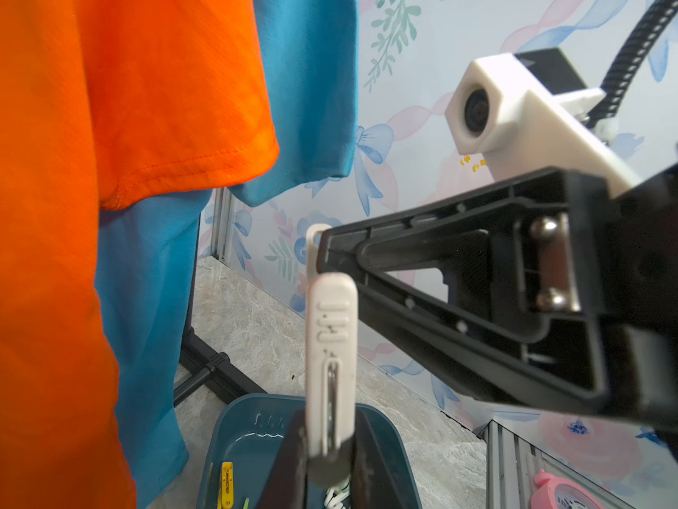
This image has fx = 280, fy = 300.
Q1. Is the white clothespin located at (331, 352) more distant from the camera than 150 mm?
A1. no

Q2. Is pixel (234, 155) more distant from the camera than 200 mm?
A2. no

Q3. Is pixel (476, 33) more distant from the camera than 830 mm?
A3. no

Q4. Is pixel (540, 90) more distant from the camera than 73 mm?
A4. yes

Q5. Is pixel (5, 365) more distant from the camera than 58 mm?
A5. yes

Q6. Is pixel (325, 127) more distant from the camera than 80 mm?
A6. yes

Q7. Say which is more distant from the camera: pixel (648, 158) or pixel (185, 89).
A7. pixel (648, 158)

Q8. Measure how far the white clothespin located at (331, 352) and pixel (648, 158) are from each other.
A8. roughly 503 mm

